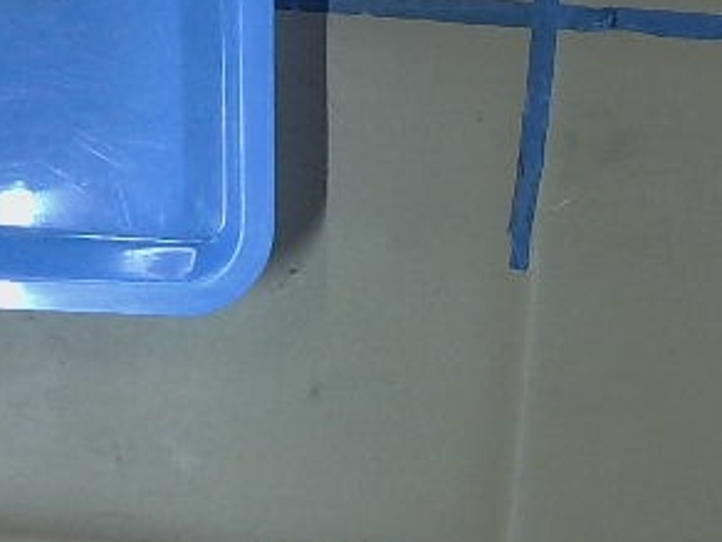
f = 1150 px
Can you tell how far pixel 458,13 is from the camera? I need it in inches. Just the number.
17.6

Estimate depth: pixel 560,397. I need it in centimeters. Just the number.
47.6

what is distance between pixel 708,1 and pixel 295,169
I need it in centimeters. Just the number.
17.6

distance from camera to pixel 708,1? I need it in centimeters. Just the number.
43.2

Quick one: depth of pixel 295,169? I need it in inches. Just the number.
18.5

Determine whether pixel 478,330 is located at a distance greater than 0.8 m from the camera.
no

